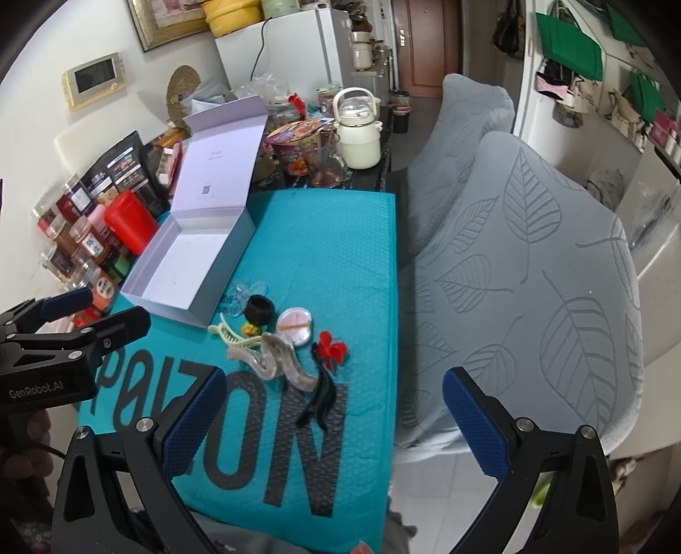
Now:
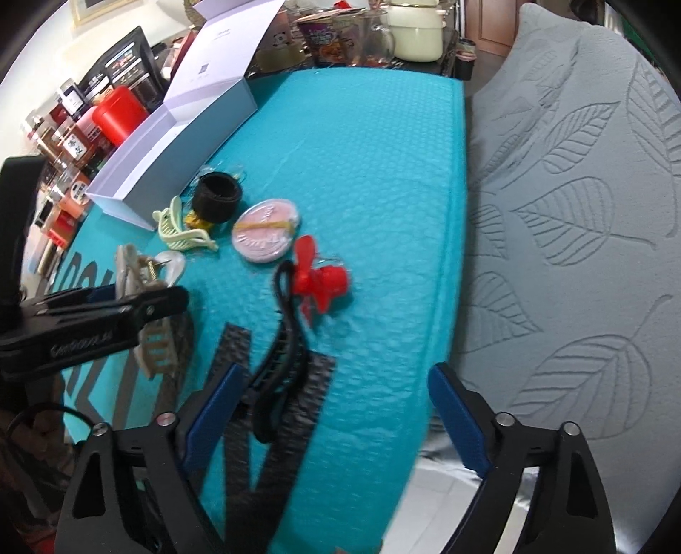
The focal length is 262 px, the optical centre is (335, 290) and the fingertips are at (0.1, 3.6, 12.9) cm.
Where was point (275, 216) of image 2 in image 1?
[299, 319]
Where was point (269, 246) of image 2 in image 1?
[300, 337]
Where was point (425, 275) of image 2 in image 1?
[382, 338]
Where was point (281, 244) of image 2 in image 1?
[308, 335]
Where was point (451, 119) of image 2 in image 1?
[388, 235]
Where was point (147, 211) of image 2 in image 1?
[201, 316]
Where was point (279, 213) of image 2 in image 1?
[301, 317]
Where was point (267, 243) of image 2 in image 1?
[299, 336]
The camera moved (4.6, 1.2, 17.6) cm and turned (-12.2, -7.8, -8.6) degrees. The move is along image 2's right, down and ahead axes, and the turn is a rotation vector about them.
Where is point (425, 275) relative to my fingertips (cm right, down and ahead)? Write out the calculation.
Same point in image 1: (382, 338)
Lens distortion: small
Without the rotation = (382, 338) rotated by (12.2, 7.8, 8.6) degrees = (415, 292)
Disparity in y = 292 − 275 = 17 px
Pixels from centre = 292 − 290 = 2 px
Depth = (focal length × move down − pixels from centre × move ahead) ÷ disparity = (262 × 1.2 − 2 × 17.6) ÷ 17 = (314.4 − 35.2) ÷ 17 = 279.2 ÷ 17 = 16.4 cm
Right of the camera ≈ 5.9 cm
Down from the camera ≈ -1.0 cm
From the fingertips = (right, down, depth) − fingertips = (5.9, -1.0, 16.4) − (0.1, 3.6, 12.9) = (5.8, -4.6, 3.5) cm
Would the fingertips close on that exact spot? no
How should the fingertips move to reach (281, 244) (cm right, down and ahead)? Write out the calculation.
Same point in image 1: (308, 335)
Lens distortion: small
Without the rotation = (308, 335) rotated by (12.2, 7.8, 8.6) degrees = (342, 277)
Disparity in x = 342 − 281 = 61 px
Pixels from centre = 342 − 335 = 7 px
Depth = (focal length × move right − pixels from centre × move ahead) ÷ disparity = (262 × 4.6 − 7 × 17.6) ÷ 61 = (1205.2 − 123.2) ÷ 61 = 1082 ÷ 61 = 17.7 cm
Right of the camera = (x − centre x) × depth ÷ focal length = (281 − 335) × 17.7 ÷ 262 = -3.6 cm
Down from the camera = (y − centre y) × depth ÷ focal length = (244 − 290) × 17.7 ÷ 262 = -3.1 cm
From the fingertips = (right, down, depth) − fingertips = (-3.6, -3.1, 17.7) − (0.1, 3.6, 12.9) = (-3.7, -6.7, 4.8) cm
Would the fingertips close on that exact spot? no
